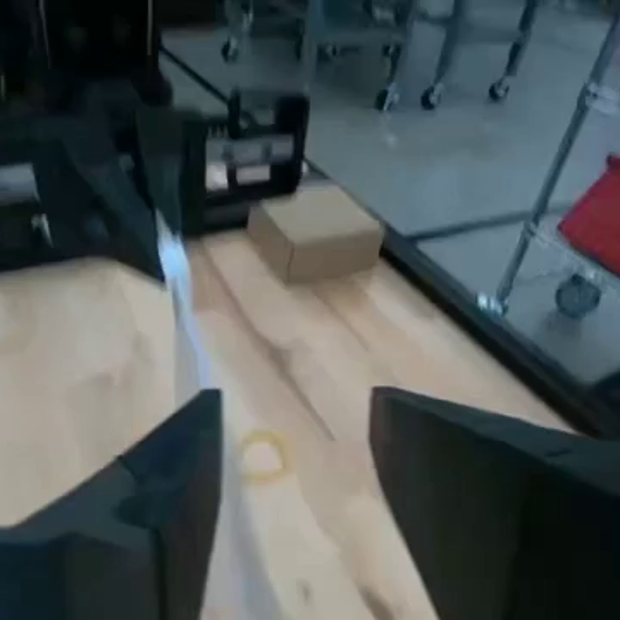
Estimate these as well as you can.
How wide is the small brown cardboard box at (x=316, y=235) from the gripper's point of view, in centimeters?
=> Somewhere near 13 cm.
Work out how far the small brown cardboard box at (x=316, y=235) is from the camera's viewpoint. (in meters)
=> The small brown cardboard box at (x=316, y=235) sits about 0.55 m away.
